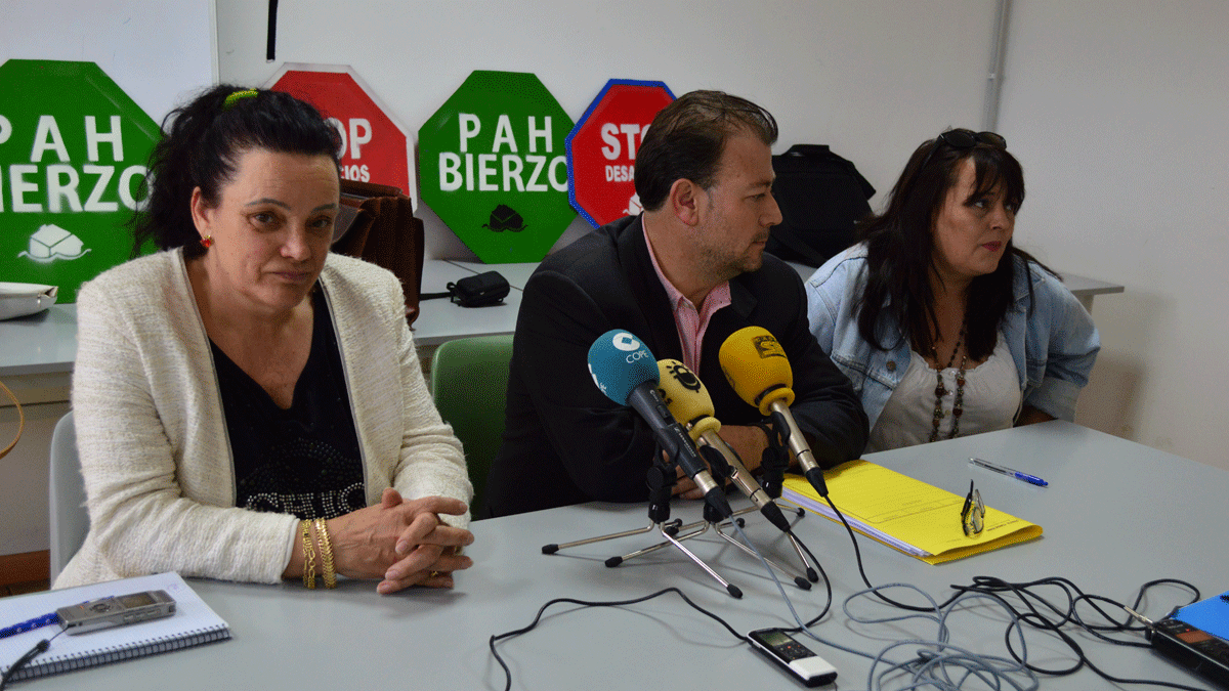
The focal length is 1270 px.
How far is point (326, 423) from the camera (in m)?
1.630
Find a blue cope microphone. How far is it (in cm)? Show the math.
Pixel: (640, 392)
Edges: (598, 336), (729, 515)
Size in the image = √((729 - 598)² + (515 - 336)²) = 222 px
True size ≈ 23.7 cm
Distance from the camera = focal length · true size / size in the image = 1270 · 23.7 / 222 = 135.6 cm
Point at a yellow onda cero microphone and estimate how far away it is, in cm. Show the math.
Pixel: (768, 389)
Edges: (736, 331), (825, 495)
Size in the image = √((825 - 736)² + (495 - 331)²) = 187 px
True size ≈ 22.1 cm
Distance from the camera = focal length · true size / size in the image = 1270 · 22.1 / 187 = 150.1 cm
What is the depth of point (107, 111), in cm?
255.7
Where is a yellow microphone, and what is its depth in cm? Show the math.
Pixel: (707, 429)
Edges: (658, 360), (786, 531)
Size in the image = √((786 - 658)² + (531 - 360)²) = 214 px
True size ≈ 23.2 cm
Distance from the camera = focal length · true size / size in the image = 1270 · 23.2 / 214 = 137.7 cm
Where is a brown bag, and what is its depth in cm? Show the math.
Pixel: (382, 233)
Edges: (348, 179), (417, 317)
Size in the image = √((417 - 348)² + (317 - 179)²) = 154 px
True size ≈ 29.2 cm
Distance from the camera = focal length · true size / size in the image = 1270 · 29.2 / 154 = 240.8 cm
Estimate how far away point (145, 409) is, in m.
1.452
